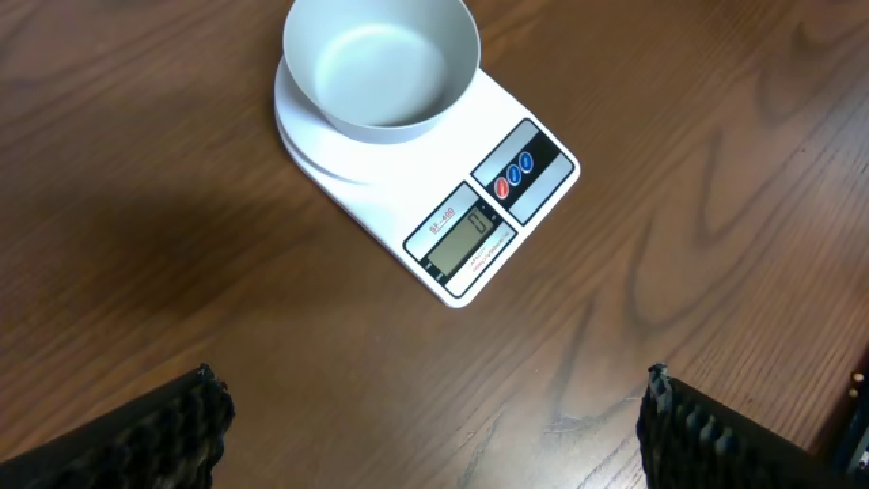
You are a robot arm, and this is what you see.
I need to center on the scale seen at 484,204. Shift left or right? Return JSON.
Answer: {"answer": "right"}
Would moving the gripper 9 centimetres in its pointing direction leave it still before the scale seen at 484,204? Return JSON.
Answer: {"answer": true}
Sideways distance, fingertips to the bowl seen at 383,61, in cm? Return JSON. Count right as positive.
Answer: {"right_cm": -3.9}
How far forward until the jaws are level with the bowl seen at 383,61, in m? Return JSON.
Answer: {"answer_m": 0.272}
